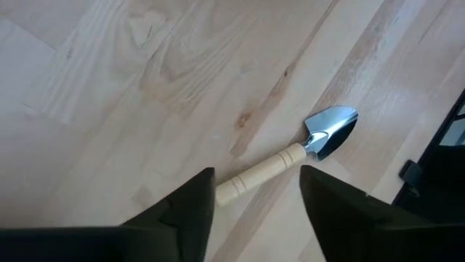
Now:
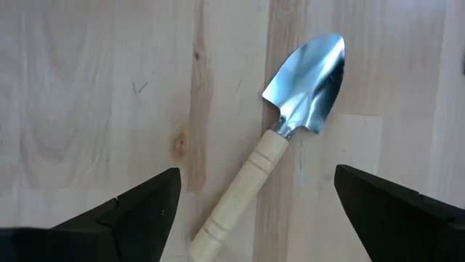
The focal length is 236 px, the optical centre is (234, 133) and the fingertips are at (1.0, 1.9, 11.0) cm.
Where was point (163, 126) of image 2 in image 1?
[241, 101]
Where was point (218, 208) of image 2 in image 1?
[247, 173]
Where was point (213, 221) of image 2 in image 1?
[241, 180]
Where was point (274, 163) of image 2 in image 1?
[293, 164]
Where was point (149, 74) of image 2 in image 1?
[255, 65]
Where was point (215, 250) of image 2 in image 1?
[233, 199]
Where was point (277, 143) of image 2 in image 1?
[300, 154]
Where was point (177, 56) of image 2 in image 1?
[276, 66]
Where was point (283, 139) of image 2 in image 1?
[305, 153]
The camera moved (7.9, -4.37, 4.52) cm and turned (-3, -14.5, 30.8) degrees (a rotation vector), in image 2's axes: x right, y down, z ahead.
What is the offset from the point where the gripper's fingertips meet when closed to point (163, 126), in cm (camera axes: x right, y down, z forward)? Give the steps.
Same point in image 1: (241, 101)
Lens distortion: small
With the camera's turn undone = (241, 101) rotated by (3, 14.5, -30.8) degrees = (278, 73)
Disparity in x = 278 - 163 = 115 px
Pixels from centre = 278 - 234 = 44 px
Depth = (focal length * move right - pixels from centre * move ahead) / disparity = (236 * 7.9 - 44 * 4.52) / 115 = (1864.4 - 198.88) / 115 = 1665.52 / 115 = 14.5 cm
Right of the camera = (x - centre x) * depth / focal length = (163 - 234) * 14.5 / 236 = -4.4 cm
Down from the camera = (y - centre y) * depth / focal length = (126 - 133) * 14.5 / 236 = -0.4 cm
Offset = (right, down, depth) - fingertips = (-4.4, -0.4, 14.5) - (1.0, 1.9, 11.0) = (-5.4, -2.3, 3.5) cm
If I closed now, would that point be between the fingertips? no
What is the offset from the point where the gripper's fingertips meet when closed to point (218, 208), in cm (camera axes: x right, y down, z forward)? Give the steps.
Same point in image 1: (247, 173)
Lens distortion: small
With the camera's turn undone = (247, 173) rotated by (3, 14.5, -30.8) degrees = (323, 134)
Disparity in x = 323 - 218 = 105 px
Pixels from centre = 323 - 234 = 89 px
Depth = (focal length * move right - pixels from centre * move ahead) / disparity = (236 * 7.9 - 89 * 4.52) / 105 = (1864.4 - 402.28) / 105 = 1462.12 / 105 = 13.9 cm
Right of the camera = (x - centre x) * depth / focal length = (218 - 234) * 13.9 / 236 = -0.9 cm
Down from the camera = (y - centre y) * depth / focal length = (208 - 133) * 13.9 / 236 = 4.4 cm
Offset = (right, down, depth) - fingertips = (-0.9, 4.4, 13.9) - (1.0, 1.9, 11.0) = (-1.9, 2.5, 2.9) cm
If I closed now, would that point be between the fingertips? no
